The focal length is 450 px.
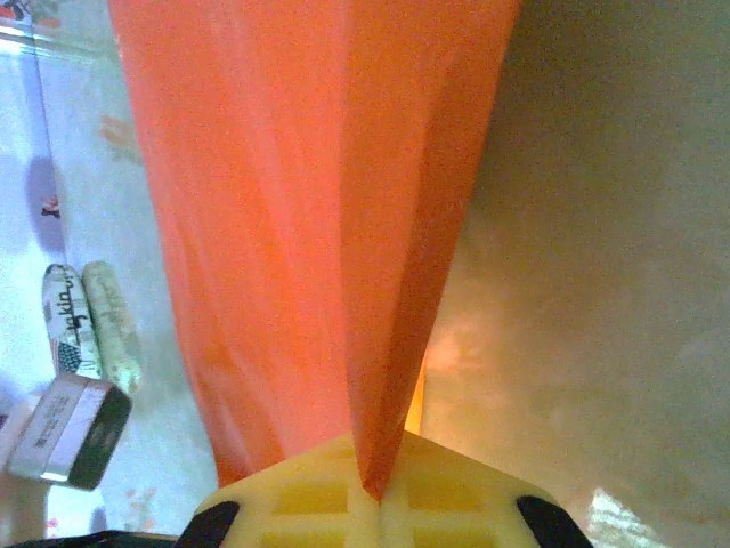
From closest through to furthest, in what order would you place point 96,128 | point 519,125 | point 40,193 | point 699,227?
point 699,227
point 519,125
point 96,128
point 40,193

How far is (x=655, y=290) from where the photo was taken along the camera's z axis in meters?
0.076

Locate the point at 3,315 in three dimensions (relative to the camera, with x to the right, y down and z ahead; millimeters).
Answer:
(-477, 54, 576)

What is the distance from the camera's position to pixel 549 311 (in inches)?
3.58

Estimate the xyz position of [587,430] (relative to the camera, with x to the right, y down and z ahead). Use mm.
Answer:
(44, 31, 88)

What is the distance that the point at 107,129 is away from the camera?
343 mm

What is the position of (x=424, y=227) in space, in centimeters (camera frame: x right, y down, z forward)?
(1.2, -1.0, 9.4)

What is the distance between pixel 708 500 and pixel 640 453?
0.011 m

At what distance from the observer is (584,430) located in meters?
0.088

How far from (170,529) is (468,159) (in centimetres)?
36.2

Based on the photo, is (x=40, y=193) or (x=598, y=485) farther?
(x=40, y=193)

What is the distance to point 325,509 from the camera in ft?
0.229

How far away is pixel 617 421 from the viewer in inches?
3.28

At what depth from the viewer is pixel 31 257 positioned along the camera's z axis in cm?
60.2

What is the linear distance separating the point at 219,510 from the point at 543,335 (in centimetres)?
6.8

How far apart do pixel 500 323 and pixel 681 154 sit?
0.047 metres

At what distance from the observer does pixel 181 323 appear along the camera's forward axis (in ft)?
0.814

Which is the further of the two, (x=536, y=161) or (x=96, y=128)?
(x=96, y=128)

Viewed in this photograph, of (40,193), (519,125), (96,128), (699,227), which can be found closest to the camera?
(699,227)

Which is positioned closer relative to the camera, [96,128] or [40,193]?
[96,128]

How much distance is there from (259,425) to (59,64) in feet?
1.563

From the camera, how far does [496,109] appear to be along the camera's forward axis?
3.72 inches
